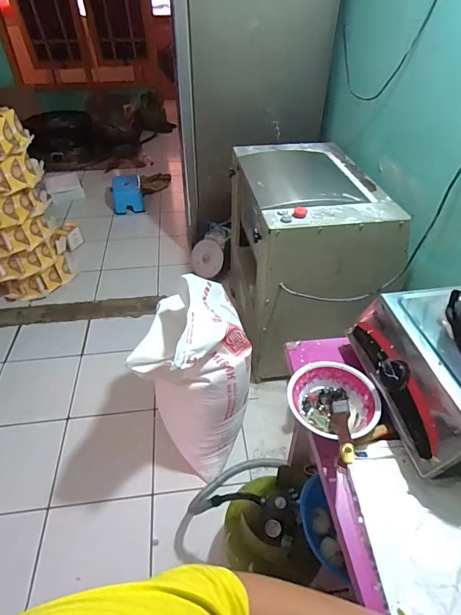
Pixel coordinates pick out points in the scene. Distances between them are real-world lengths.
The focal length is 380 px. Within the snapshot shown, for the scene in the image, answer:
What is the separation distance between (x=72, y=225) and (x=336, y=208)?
1.566m

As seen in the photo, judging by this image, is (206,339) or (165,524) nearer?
(206,339)

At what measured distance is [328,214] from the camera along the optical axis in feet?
3.546

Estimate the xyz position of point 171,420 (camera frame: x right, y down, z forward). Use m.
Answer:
(-0.204, 0.389, 1.310)

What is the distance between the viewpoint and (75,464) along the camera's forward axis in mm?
1242

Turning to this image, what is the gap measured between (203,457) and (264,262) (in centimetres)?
62.0

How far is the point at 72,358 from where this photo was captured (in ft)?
5.286

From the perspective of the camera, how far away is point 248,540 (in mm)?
853

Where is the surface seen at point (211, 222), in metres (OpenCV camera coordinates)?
(-0.094, -0.421, 1.901)

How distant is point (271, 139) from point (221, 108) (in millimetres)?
259

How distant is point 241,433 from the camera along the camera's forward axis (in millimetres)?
1290

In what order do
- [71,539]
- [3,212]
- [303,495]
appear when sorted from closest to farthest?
1. [303,495]
2. [71,539]
3. [3,212]

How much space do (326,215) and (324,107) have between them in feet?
3.149

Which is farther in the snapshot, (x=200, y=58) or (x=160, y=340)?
(x=200, y=58)

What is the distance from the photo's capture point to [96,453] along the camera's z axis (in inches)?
49.88

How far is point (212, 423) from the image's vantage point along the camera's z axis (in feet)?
3.564

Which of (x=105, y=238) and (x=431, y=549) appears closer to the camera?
(x=431, y=549)

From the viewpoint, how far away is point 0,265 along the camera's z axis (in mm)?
1716

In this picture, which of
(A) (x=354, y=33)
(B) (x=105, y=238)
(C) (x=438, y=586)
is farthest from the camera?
(B) (x=105, y=238)

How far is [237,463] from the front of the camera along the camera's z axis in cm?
122.4

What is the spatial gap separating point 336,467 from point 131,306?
1.440m

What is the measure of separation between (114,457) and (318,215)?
999 mm

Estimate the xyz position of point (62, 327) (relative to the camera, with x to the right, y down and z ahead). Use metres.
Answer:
(-0.747, 0.088, 1.693)
